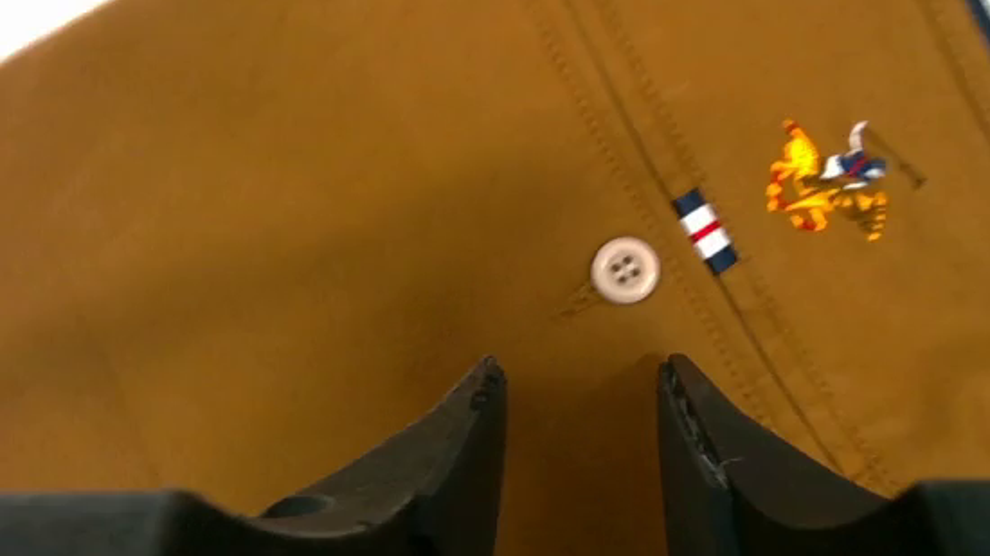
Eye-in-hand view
Operator: Which side, right or left, should the arm veer to deliberately nudge the fabric at 324,186?
Robot: left
Operator: Would the fabric at 324,186 be cut away before the middle if you cropped the photo bit by bit from its right side?
Robot: no
